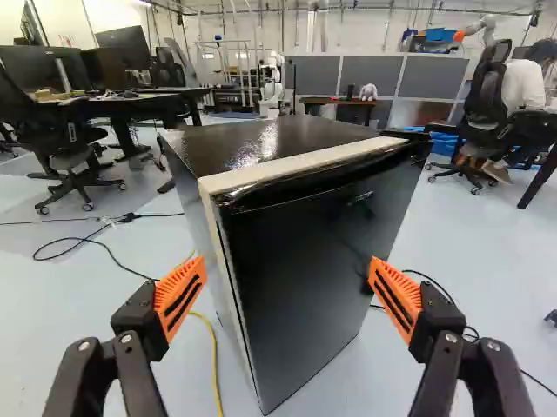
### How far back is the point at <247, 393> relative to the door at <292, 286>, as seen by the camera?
The depth of the point at <247, 393> minus the depth of the door at <292, 286> comes out to 322 mm.

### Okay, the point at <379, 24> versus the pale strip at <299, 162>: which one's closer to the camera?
Of the point at <379, 24> and the pale strip at <299, 162>, the lower depth value goes to the pale strip at <299, 162>.

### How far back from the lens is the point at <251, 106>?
The distance from the camera to the point at <251, 106> is 5954 mm.

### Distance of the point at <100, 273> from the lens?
The camera depth at the point at <100, 273> is 1118 mm.

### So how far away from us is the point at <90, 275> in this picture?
The point at <90, 275> sits 1103 mm from the camera.

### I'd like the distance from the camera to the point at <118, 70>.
Measured from the camera, the point at <118, 70> is 1510 mm away.

